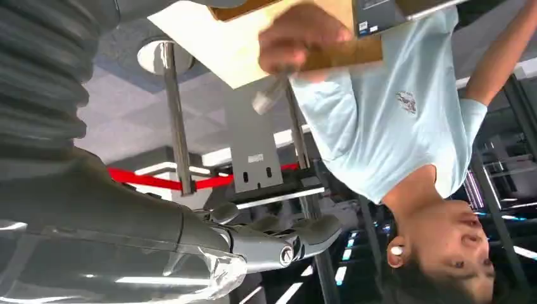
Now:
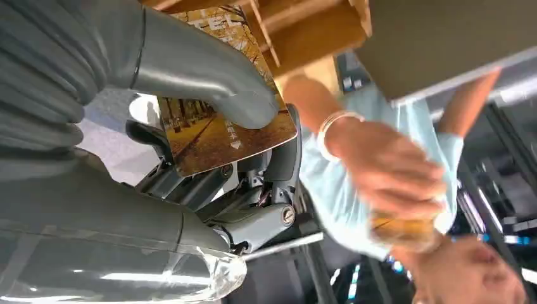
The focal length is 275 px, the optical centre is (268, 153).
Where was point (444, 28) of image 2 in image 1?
out of view
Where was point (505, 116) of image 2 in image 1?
[523, 90]
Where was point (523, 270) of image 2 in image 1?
[516, 247]
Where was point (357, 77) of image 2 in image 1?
[374, 22]
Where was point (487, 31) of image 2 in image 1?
out of view
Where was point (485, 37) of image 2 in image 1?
out of view
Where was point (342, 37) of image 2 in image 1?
out of view
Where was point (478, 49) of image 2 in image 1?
out of view
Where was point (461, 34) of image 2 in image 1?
out of view
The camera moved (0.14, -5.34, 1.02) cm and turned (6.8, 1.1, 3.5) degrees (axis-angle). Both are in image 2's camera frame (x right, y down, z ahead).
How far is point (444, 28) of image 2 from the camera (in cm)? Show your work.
Same point in image 1: out of view, so can't triangulate
Depth by eye ≈ 32.3 cm
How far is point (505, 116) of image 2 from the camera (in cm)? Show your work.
Same point in image 1: (523, 90)
Lens distortion: small
With the camera's turn undone = (523, 90) rotated by (-6.8, -1.1, -3.5) degrees = (505, 110)
Parallax in y = 110 − 116 = -6 px, too small to triangulate
Depth by eye ≈ 339.3 cm
